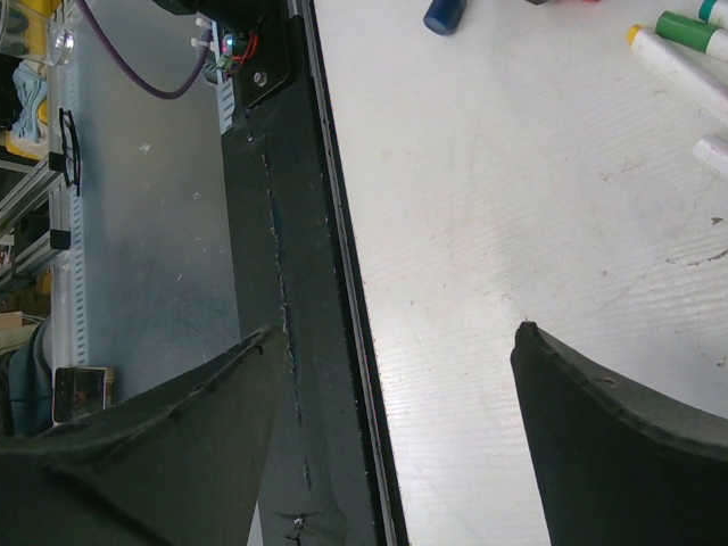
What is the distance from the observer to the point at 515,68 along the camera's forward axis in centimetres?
31.4

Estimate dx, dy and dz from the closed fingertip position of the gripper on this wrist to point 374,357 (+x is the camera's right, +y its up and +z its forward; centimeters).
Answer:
(-0.2, -4.5, 22.2)

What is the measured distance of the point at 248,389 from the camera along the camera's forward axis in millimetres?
116

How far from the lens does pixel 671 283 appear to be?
24.6 centimetres

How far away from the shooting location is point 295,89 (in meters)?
0.452

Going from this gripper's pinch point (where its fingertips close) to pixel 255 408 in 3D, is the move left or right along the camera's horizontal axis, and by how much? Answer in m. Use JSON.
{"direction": "left", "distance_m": 0.037}

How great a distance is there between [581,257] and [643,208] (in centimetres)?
4.2

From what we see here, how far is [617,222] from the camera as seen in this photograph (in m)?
0.267

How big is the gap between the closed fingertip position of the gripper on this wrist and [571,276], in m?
0.173

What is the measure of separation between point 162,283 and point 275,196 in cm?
21.1

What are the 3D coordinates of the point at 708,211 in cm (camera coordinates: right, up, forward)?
(17.7, 3.2, 23.8)

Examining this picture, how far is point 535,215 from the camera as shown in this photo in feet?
0.977

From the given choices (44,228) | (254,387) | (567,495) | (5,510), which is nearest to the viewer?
(5,510)

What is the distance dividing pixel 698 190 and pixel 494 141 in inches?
4.97

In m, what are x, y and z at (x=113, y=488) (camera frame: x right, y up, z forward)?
(-0.031, -0.027, 0.063)

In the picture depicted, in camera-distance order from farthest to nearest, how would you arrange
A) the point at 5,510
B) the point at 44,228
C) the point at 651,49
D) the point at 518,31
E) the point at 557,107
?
the point at 44,228 > the point at 518,31 > the point at 557,107 > the point at 651,49 > the point at 5,510

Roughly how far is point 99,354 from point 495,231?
57.2 centimetres

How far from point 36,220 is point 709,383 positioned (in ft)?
3.135

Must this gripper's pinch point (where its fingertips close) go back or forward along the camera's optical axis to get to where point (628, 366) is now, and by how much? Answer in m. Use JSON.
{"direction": "forward", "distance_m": 0.108}

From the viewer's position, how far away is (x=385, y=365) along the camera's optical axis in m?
0.364

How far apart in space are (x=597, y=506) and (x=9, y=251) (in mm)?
1044

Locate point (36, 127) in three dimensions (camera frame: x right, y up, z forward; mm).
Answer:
(-1350, 601, 2134)

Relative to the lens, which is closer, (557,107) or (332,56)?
(557,107)

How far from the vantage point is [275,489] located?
428mm

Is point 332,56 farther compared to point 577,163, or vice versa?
point 332,56

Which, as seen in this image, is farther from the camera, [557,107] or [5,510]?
[557,107]

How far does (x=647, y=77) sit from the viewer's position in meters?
0.261
